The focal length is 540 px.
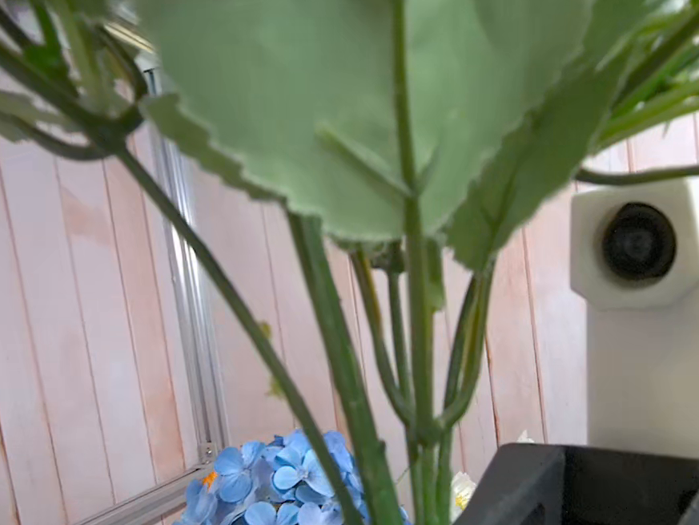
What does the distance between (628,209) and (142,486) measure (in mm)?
773

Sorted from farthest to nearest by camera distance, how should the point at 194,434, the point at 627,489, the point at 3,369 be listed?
the point at 194,434 → the point at 3,369 → the point at 627,489

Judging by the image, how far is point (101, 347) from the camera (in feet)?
2.480

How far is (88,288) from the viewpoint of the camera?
75.9 cm

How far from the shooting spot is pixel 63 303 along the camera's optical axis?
0.725 m

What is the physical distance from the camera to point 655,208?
0.138 meters

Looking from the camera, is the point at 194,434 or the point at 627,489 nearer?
the point at 627,489

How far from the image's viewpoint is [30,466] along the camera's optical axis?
25.24 inches

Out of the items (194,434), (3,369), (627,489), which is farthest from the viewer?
(194,434)

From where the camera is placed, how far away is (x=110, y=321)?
77.3cm

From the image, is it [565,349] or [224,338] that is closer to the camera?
[565,349]

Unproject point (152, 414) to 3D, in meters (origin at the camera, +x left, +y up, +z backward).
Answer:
(0.278, -0.209, -0.798)

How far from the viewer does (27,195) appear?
0.719m

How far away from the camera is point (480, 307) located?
0.312ft

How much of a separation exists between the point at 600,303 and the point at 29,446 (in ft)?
2.246

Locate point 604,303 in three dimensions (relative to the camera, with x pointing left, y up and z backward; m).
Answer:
(-0.075, -0.011, -0.151)

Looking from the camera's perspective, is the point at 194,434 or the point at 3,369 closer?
the point at 3,369

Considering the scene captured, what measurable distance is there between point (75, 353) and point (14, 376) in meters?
0.078

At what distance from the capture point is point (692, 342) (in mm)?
139

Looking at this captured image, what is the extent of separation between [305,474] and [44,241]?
509 millimetres

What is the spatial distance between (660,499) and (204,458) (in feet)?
2.663

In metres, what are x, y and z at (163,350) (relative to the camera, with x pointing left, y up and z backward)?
(0.271, -0.129, -0.841)

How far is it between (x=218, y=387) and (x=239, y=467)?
1.641ft
